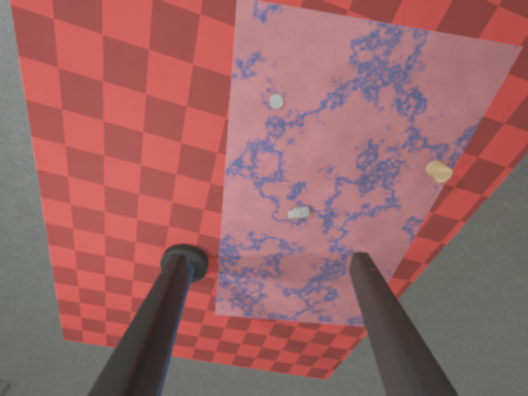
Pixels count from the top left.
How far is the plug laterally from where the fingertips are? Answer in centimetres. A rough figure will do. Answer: 6 centimetres right
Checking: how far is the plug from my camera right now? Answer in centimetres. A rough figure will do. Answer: 45 centimetres
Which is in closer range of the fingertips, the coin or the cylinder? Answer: the coin
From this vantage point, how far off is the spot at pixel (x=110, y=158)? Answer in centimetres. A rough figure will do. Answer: 41 centimetres
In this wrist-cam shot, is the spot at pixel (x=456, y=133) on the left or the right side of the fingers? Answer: right
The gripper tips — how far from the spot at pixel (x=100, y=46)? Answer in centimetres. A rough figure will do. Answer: 36 centimetres
